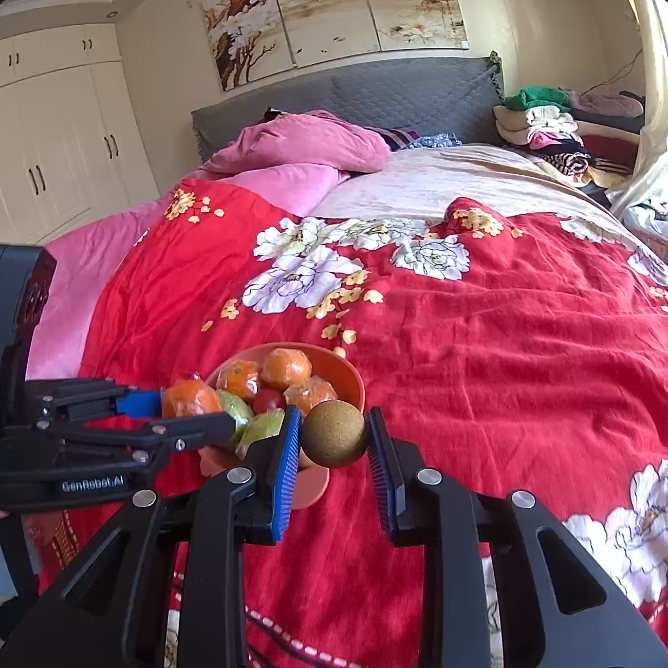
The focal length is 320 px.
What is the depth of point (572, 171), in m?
0.976
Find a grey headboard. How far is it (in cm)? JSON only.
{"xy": [429, 96], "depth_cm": 141.5}
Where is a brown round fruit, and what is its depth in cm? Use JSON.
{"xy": [332, 430], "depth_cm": 10.7}
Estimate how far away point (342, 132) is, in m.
0.853
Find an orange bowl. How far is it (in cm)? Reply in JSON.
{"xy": [326, 365], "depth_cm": 26.3}
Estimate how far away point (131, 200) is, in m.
2.120
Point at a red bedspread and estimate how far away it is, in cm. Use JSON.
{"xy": [546, 369], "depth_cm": 20.1}
